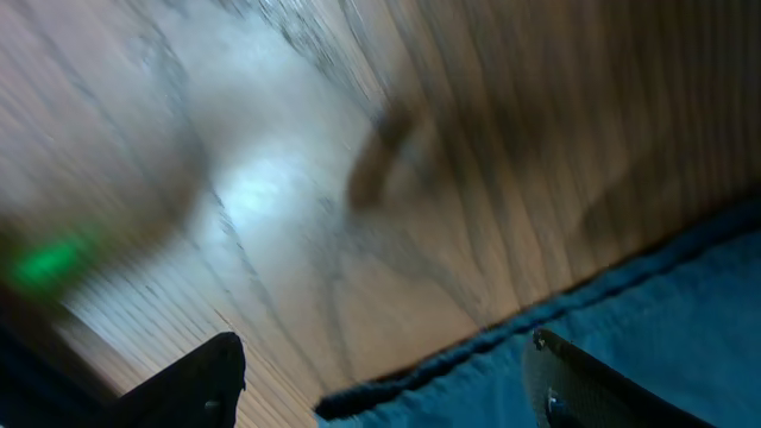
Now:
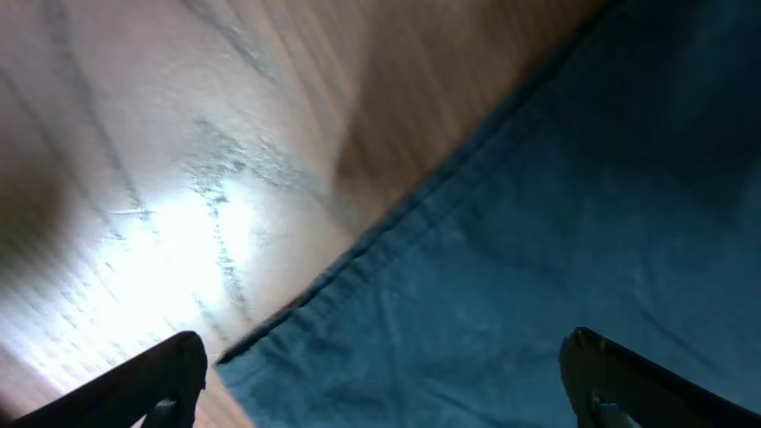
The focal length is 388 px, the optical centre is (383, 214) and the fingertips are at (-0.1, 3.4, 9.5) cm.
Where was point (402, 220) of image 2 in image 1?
[540, 325]
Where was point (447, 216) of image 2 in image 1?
[597, 332]
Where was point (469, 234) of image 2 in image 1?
[617, 351]
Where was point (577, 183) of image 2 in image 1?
out of view
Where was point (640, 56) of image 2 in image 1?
out of view
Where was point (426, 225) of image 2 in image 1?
[568, 335]
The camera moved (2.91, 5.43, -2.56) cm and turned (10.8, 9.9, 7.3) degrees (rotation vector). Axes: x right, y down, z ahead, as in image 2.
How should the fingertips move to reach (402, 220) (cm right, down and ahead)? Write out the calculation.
Same point in image 1: (540, 325)
Lens distortion: small
Corrected for the turn = (540, 325) rotated by (-10.8, -9.9, -7.3) degrees = (492, 383)
Disparity in y = 383 − 220 = 163 px
Pixels from centre = 383 − 214 = 169 px
Depth = (focal length × move down − pixels from centre × move ahead) / disparity = (388 × 5.43 − 169 × (-2.56)) / 163 = (2106.84 − (-432.64)) / 163 = 2539.48 / 163 = 15.6 cm
Right of the camera = (x − centre x) × depth / focal length = (402 − 383) × 15.6 / 388 = 0.8 cm
Down from the camera = (y − centre y) × depth / focal length = (220 − 214) × 15.6 / 388 = 0.2 cm
From the fingertips = (right, down, depth) − fingertips = (0.8, 0.2, 15.6) − (-0.1, 3.4, 9.5) = (0.9, -3.2, 6.1) cm
Between the fingers? no
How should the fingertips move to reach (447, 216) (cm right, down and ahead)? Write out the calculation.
Same point in image 1: (597, 332)
Lens distortion: small
Corrected for the turn = (597, 332) rotated by (-10.8, -9.9, -7.3) degrees = (545, 379)
Disparity in y = 379 − 216 = 163 px
Pixels from centre = 379 − 214 = 165 px
Depth = (focal length × move down − pixels from centre × move ahead) / disparity = (388 × 5.43 − 165 × (-2.56)) / 163 = (2106.84 − (-422.4)) / 163 = 2529.24 / 163 = 15.5 cm
Right of the camera = (x − centre x) × depth / focal length = (447 − 383) × 15.5 / 388 = 2.6 cm
Down from the camera = (y − centre y) × depth / focal length = (216 − 214) × 15.5 / 388 = 0.1 cm
From the fingertips = (right, down, depth) − fingertips = (2.6, 0.1, 15.5) − (-0.1, 3.4, 9.5) = (2.7, -3.3, 6.0) cm
Between the fingers? no
